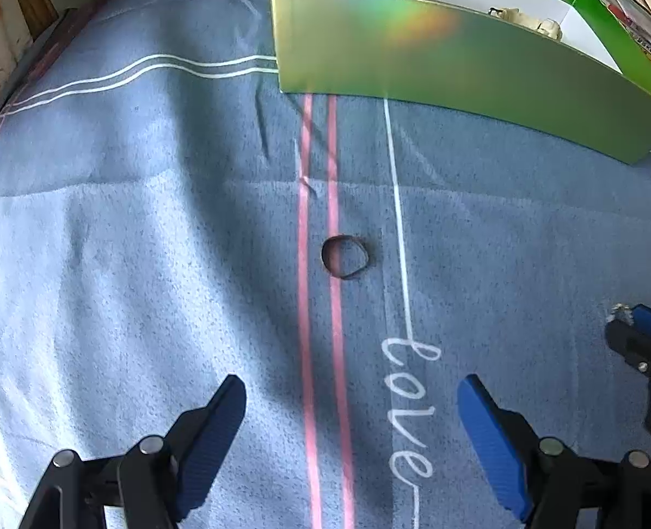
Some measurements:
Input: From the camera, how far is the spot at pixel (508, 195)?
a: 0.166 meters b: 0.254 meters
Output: a
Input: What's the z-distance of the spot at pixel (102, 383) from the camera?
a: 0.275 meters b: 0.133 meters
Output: b
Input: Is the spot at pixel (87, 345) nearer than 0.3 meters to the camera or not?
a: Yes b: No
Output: a
